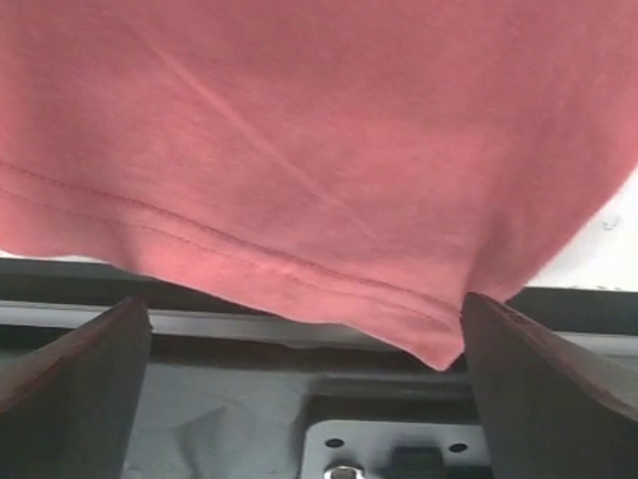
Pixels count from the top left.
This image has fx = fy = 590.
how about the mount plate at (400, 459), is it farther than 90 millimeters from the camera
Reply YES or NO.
YES
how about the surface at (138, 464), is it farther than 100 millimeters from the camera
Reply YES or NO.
YES
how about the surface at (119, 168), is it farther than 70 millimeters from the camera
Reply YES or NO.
YES
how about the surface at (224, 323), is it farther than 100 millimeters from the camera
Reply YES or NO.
YES
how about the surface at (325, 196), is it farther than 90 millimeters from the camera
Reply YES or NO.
YES
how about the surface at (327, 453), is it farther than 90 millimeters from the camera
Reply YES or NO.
YES
